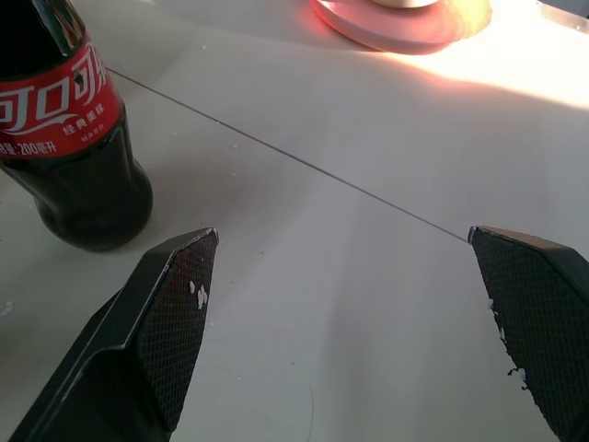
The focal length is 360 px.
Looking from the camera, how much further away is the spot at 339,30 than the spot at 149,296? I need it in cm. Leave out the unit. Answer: 27.1
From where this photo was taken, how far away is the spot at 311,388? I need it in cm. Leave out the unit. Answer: 17.4
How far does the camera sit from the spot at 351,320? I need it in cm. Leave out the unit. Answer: 19.6
